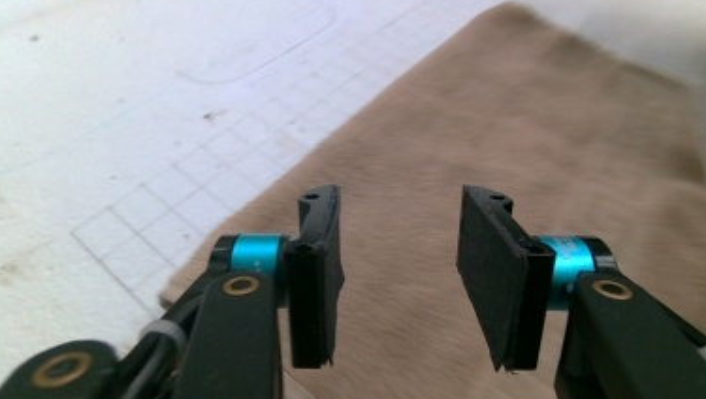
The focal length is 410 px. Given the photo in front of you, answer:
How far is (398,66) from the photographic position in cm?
30.5

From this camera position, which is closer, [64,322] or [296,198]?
[64,322]

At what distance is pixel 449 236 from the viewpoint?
21.3 centimetres

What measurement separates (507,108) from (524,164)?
5.2cm

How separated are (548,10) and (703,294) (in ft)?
0.985

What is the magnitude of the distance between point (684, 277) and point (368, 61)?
237mm

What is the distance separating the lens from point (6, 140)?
230 millimetres

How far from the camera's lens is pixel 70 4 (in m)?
0.323

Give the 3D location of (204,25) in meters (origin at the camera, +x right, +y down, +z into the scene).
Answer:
(-0.116, -0.136, 0.319)

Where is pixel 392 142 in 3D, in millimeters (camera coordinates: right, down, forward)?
(25, -36, 254)

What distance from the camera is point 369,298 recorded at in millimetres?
188

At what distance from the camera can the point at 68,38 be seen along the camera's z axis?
294 mm

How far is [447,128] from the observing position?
0.264 meters

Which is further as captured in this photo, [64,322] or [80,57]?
[80,57]

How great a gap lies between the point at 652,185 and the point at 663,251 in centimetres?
4.9

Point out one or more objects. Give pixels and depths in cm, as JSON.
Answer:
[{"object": "towel", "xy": [529, 132], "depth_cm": 26.5}]

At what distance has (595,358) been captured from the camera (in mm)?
60

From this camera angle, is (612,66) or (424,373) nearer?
(424,373)
